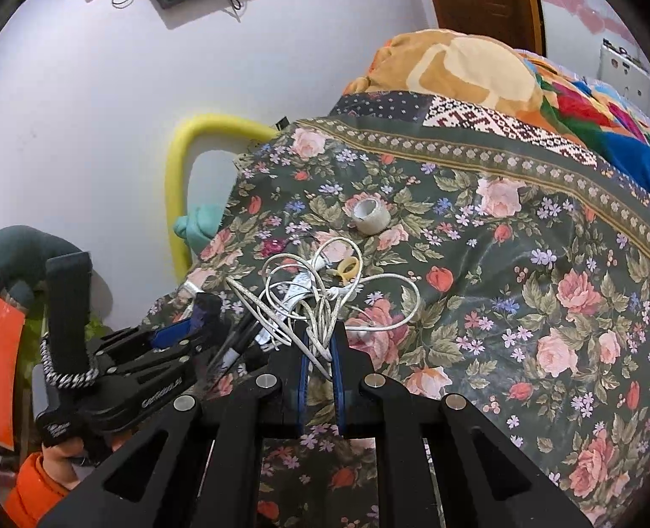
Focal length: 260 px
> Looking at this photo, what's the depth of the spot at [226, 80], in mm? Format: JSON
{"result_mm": 730}
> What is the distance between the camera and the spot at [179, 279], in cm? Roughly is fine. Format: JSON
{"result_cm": 89}
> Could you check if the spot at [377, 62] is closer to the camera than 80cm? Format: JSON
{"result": true}
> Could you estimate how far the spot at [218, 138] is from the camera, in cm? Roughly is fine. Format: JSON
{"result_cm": 81}
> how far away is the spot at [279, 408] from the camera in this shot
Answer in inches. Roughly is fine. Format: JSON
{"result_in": 3}
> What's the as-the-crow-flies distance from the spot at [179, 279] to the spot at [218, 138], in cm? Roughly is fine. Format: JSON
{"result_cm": 55}
